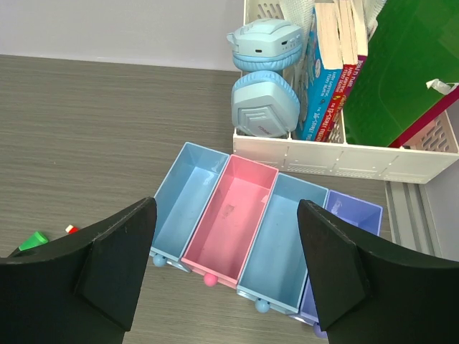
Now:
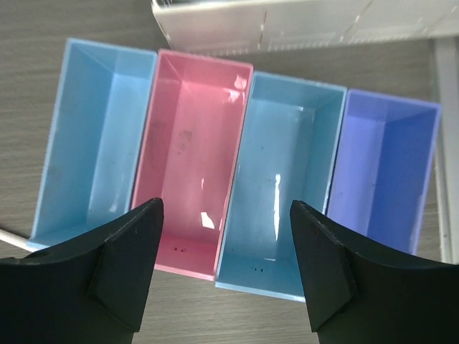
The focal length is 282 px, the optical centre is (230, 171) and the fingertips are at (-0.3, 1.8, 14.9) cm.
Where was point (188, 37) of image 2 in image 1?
[245, 154]
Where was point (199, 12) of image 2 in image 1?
[255, 140]
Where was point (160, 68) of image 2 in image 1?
[229, 162]
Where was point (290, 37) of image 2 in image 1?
[301, 164]
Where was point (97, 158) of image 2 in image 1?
[171, 210]
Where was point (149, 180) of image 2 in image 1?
[203, 230]
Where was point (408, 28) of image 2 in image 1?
[369, 172]
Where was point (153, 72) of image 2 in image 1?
[225, 163]
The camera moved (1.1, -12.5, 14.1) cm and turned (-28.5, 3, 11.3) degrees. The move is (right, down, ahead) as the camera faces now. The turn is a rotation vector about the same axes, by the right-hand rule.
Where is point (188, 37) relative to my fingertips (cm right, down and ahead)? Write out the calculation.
Same point in image 1: (245, 154)
Lens distortion: small
Without the rotation = (245, 154) rotated by (28.5, -3, -11.3) degrees = (211, -5)
Disparity in y = -5 - 37 = -42 px
Pixels from centre = -5 - 171 = -176 px
Depth = (focal length · move down - pixels from centre · move ahead) / disparity = (282 · (-12.5) - (-176) · 14.1) / (-42) = (-3525 - (-2481.6)) / (-42) = -1043.4 / (-42) = 24.8 cm
Right of the camera = (x - centre x) · depth / focal length = (188 - 230) · 24.8 / 282 = -3.7 cm
Down from the camera = (y - centre y) · depth / focal length = (37 - 171) · 24.8 / 282 = -11.8 cm
From the fingertips = (right, down, depth) - fingertips = (-3.7, -11.8, 24.8) - (-0.3, 1.8, 14.9) = (-3.4, -13.6, 9.9) cm
If I closed now, would that point be between the fingertips? no
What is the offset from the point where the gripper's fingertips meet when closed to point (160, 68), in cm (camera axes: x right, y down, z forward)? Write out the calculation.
Same point in image 1: (229, 162)
Lens distortion: small
Without the rotation = (229, 162) rotated by (28.5, -3, -11.3) degrees = (195, 9)
Disparity in y = 9 - 68 = -59 px
Pixels from centre = 9 - 171 = -162 px
Depth = (focal length · move down - pixels from centre · move ahead) / disparity = (282 · (-12.5) - (-162) · 14.1) / (-59) = (-3525 - (-2284.2)) / (-59) = -1240.8 / (-59) = 21.0 cm
Right of the camera ≈ -5.3 cm
Down from the camera ≈ -7.8 cm
From the fingertips = (right, down, depth) - fingertips = (-5.3, -7.8, 21.0) - (-0.3, 1.8, 14.9) = (-5.0, -9.6, 6.1) cm
If I closed now, would that point be between the fingertips? no
